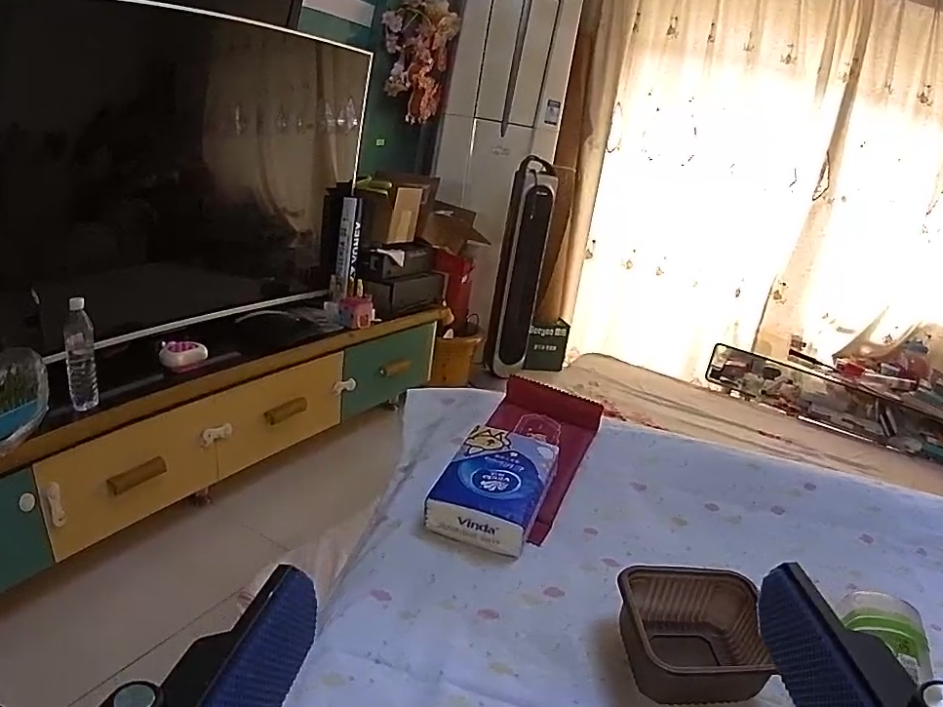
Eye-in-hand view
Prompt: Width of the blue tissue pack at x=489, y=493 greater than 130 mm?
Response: Nope

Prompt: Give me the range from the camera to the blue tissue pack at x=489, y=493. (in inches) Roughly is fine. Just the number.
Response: 12

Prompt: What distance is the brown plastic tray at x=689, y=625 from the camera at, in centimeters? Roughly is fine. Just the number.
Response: 27

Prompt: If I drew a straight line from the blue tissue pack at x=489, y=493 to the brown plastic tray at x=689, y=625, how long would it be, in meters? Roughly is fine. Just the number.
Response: 0.12

